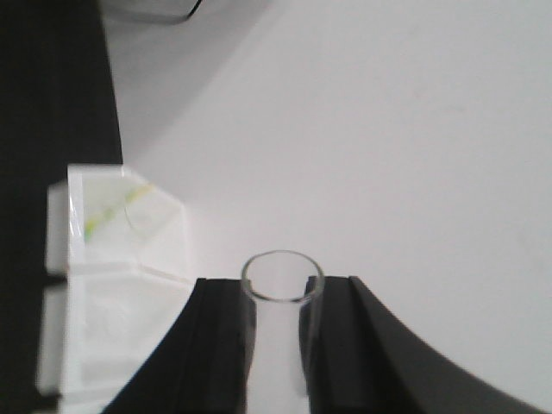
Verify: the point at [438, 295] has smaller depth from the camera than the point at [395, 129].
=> yes
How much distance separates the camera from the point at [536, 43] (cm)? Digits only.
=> 60.9
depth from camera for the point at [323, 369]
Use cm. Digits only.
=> 8.6
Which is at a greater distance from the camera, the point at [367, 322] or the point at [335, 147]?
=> point at [335, 147]
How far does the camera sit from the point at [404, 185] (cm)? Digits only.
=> 63.5
